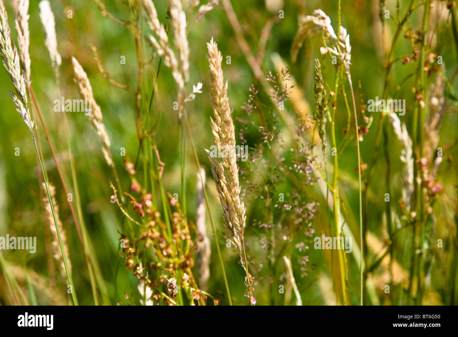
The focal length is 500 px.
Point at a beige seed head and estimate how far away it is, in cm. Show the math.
Position in the image: (94, 111)
Edges: (72, 56), (113, 166)
Size in the image = √((113 − 72)² + (166 − 56)²) = 117 px
Real size ≈ 5.0 cm
Depth = focal length × real size / size in the image = 500 × 5.0 / 117 = 21.4 cm
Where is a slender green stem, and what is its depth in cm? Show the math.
Position in the image: (359, 182)
Edges: (348, 70), (361, 303)
Size in the image = √((361 − 348)² + (303 − 70)²) = 233 px
Real size ≈ 9.2 cm
Depth = focal length × real size / size in the image = 500 × 9.2 / 233 = 19.7 cm
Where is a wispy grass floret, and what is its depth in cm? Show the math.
Position in the image: (227, 161)
Edges: (212, 38), (252, 302)
Size in the image = √((252 − 212)² + (302 − 38)²) = 267 px
Real size ≈ 9.8 cm
Depth = focal length × real size / size in the image = 500 × 9.8 / 267 = 18.4 cm
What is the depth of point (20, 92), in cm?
18.5
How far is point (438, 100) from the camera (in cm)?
23.9
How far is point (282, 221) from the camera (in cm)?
24.7
